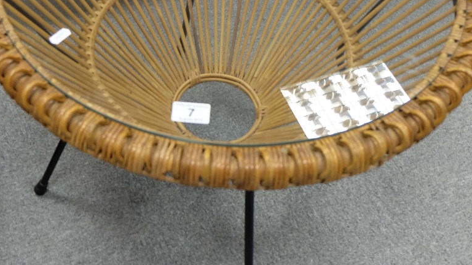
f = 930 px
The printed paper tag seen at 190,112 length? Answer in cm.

around 5 centimeters

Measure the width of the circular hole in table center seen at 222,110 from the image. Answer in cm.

around 12 centimeters

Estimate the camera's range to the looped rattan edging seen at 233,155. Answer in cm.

around 110 centimeters

